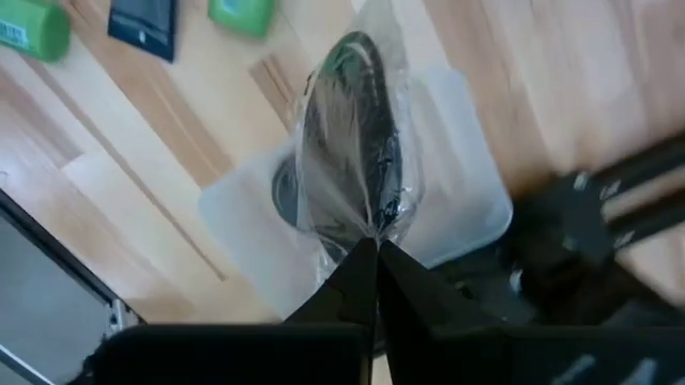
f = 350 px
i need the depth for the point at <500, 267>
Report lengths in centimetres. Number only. 29.3
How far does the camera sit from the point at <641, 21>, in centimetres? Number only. 25.0
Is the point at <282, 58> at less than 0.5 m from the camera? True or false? true
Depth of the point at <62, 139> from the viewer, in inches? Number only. 10.8
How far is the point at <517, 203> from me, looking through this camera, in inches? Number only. 11.2
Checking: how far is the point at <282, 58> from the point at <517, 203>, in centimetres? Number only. 21.7
